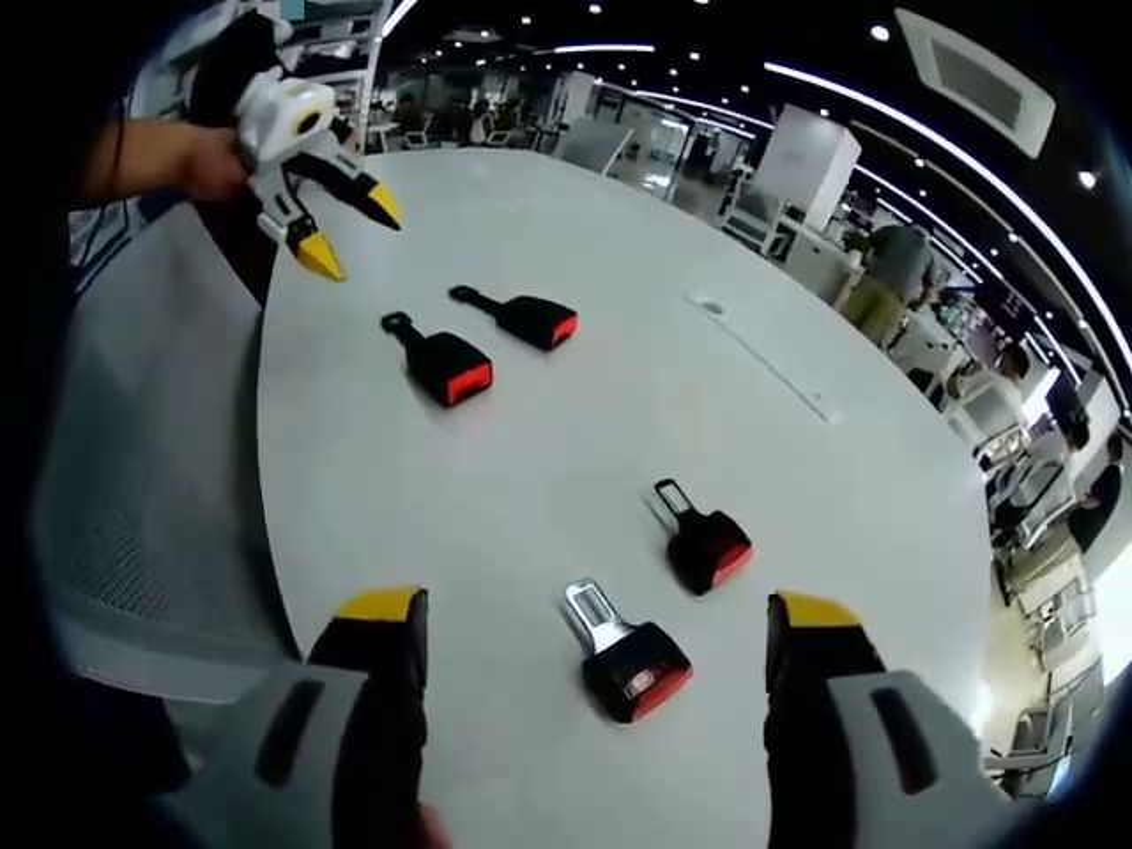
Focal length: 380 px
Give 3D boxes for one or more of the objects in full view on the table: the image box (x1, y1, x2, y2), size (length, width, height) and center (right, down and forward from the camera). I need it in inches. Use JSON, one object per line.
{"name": "black seat belt buckle", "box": [566, 578, 693, 723], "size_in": [3.4, 1.9, 1.2], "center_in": [0.9, 4.9, 7.1]}
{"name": "black seat belt buckle", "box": [654, 479, 753, 596], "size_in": [3.2, 1.8, 1.2], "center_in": [3.5, 3.0, 9.6]}

